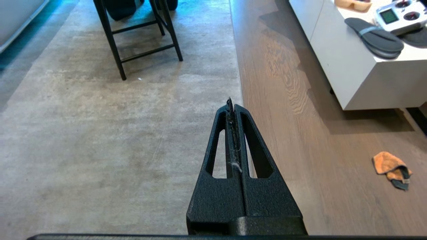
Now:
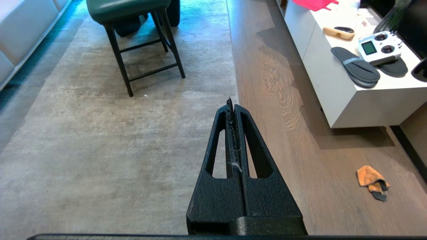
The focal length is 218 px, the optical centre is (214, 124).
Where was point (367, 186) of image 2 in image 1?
[386, 174]
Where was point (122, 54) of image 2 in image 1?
[115, 36]
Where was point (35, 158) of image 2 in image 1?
[16, 144]
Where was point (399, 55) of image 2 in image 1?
[424, 22]
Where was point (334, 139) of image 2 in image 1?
[346, 123]
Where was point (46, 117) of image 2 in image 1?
[31, 101]
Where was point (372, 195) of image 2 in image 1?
[391, 184]
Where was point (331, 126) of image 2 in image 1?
[343, 108]
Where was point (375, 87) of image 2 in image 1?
[397, 58]
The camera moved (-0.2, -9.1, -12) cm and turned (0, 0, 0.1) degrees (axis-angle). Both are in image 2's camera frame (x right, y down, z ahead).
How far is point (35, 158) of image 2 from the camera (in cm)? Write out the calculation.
Match in image 1: (16, 144)
Lens distortion: small
With the camera's turn undone = (16, 144) rotated by (0, 0, -0.1) degrees = (16, 144)
Parallax in x = 16 - 35 = -19 px
Pixels from centre = 16 - 214 = -198 px
Depth = (focal length * move right - pixels from centre * move ahead) / parallax = (218 * (-0.2) - (-198) * (-12)) / (-19) = (-43.6 - 2376) / (-19) = -2419.6 / (-19) = 127.3 cm
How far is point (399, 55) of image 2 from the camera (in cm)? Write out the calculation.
Match in image 1: (424, 22)
Lens distortion: small
With the camera's turn undone = (424, 22) rotated by (0, 0, -0.1) degrees = (424, 22)
Parallax in y = 22 - 55 = -33 px
Pixels from centre = 22 - 124 = -102 px
Depth = (focal length * move down - pixels from centre * move ahead) / parallax = (218 * (-9.1) - (-102) * (-12)) / (-33) = (-1983.8 - 1224) / (-33) = -3207.8 / (-33) = 97.2 cm
